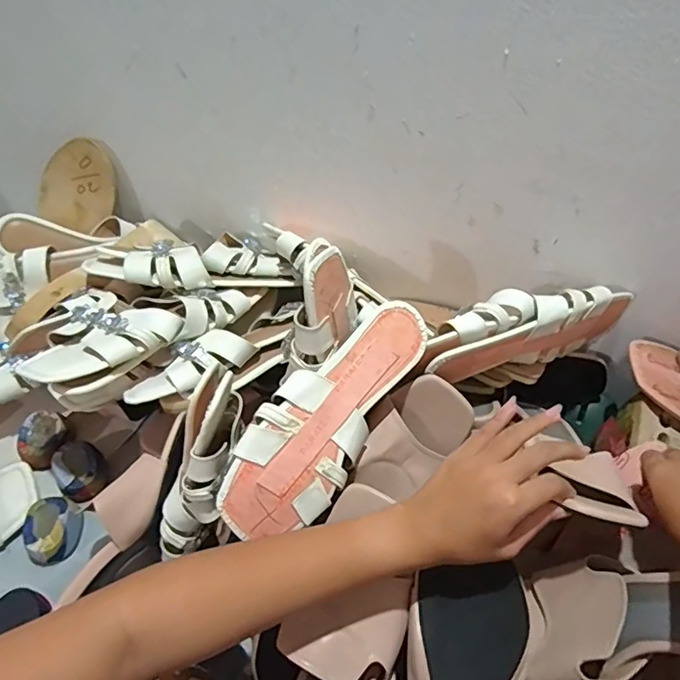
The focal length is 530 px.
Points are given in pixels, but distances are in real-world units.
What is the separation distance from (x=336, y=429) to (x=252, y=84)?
0.345m

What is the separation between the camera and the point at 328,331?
1.412ft

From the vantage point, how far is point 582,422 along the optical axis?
2.126 ft

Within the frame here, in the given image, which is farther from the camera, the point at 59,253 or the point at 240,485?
the point at 59,253

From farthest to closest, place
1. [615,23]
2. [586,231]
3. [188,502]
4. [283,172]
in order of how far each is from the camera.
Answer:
1. [283,172]
2. [586,231]
3. [188,502]
4. [615,23]

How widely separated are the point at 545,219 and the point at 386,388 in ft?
0.763

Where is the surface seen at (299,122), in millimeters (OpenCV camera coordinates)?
(-41, -219, 535)

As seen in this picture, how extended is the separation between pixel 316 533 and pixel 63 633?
15.4 cm

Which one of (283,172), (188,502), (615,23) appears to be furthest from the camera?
(283,172)

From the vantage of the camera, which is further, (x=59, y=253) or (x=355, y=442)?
(x=59, y=253)

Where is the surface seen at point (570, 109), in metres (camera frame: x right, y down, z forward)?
(0.188, -0.188, 0.433)

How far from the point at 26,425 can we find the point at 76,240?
228 mm

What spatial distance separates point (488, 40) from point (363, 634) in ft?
1.505

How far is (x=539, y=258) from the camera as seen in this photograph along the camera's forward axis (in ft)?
1.792

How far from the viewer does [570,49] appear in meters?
0.399

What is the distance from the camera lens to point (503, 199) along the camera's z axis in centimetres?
51.0

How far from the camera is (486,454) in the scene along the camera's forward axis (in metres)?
0.374

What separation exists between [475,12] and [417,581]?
0.435m

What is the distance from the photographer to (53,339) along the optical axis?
1.687ft

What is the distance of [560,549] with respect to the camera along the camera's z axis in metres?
0.493

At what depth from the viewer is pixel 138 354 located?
1.640 feet

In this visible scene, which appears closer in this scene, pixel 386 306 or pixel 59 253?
pixel 386 306

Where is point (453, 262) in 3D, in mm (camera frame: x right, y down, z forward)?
(126, -86, 592)
